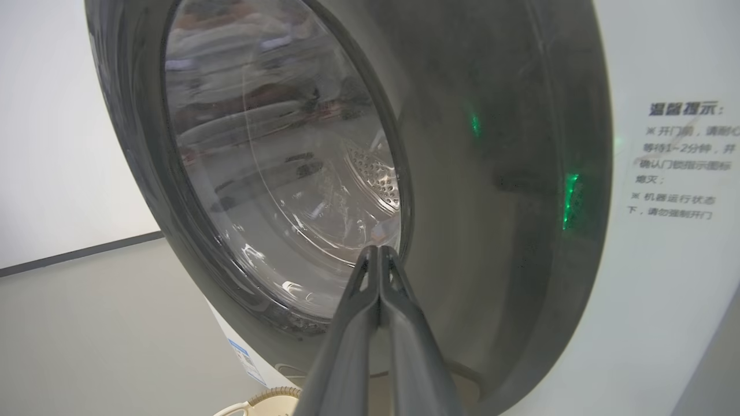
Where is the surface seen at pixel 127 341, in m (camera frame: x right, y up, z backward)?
(-0.647, -0.355, -0.733)

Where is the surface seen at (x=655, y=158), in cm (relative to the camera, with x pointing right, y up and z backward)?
(10.2, 1.8, -9.7)

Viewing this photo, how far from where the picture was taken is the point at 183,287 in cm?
93.0

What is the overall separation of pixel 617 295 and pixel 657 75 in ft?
0.30

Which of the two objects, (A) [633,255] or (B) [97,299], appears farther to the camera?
(B) [97,299]

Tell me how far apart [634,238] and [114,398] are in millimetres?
891

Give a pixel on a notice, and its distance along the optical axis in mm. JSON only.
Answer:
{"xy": [682, 162], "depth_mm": 93}

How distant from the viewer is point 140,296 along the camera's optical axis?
3.019ft

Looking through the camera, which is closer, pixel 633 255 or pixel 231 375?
pixel 633 255

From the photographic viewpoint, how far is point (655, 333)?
4.70 inches

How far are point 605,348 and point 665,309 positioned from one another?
35 millimetres

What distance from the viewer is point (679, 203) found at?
98mm

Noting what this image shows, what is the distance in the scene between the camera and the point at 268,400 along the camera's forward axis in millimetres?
405

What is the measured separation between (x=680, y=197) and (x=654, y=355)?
78mm

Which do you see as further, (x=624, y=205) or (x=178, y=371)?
(x=178, y=371)

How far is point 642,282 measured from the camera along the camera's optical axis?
0.12 metres

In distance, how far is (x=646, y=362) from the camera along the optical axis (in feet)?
0.41

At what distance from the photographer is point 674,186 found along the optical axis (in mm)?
97
